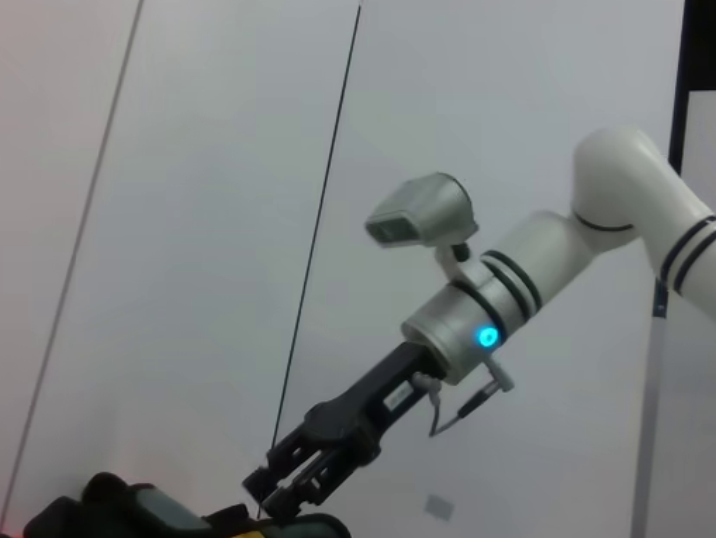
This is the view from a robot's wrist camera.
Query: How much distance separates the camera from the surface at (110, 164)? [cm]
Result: 66.1 cm, roughly.
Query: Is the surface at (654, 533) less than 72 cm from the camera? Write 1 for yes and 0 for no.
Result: 0
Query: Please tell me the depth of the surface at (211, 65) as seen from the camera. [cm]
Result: Close to 78.7 cm.
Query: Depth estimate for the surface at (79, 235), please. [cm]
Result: It's roughly 63.5 cm from the lens.
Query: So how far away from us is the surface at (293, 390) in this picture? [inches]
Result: I'd estimate 38.4 in.
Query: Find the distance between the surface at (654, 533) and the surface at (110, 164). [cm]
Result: Close to 112.4 cm.
